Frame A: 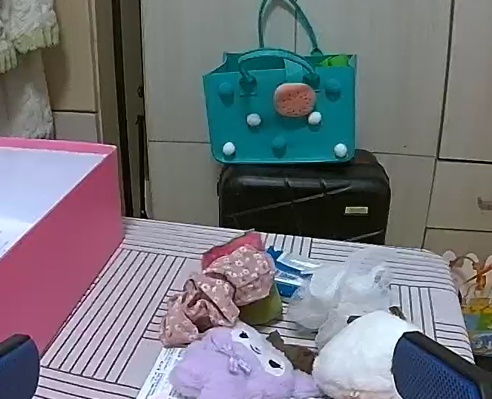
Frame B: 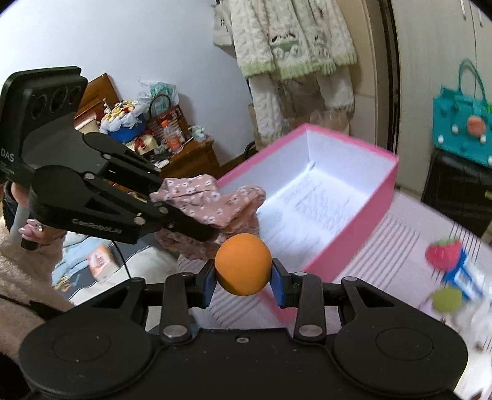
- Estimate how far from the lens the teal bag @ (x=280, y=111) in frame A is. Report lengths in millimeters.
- 1066mm
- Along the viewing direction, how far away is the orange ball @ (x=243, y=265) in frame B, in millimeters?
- 124mm
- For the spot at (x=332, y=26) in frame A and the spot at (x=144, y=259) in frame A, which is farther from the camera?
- the spot at (x=332, y=26) in frame A
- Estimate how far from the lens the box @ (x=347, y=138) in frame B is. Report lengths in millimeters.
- 361mm
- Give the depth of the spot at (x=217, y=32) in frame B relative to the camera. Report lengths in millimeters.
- 1057mm
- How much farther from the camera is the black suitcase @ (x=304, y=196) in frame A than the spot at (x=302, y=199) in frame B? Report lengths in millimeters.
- 673mm
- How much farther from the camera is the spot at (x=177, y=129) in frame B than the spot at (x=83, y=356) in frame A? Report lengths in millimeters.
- 651mm
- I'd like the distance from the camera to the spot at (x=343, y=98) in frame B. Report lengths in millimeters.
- 1024mm
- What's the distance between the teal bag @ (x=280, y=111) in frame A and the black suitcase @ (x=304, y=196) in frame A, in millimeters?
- 176mm
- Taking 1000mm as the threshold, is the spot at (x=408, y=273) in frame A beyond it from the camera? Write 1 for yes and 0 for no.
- 0
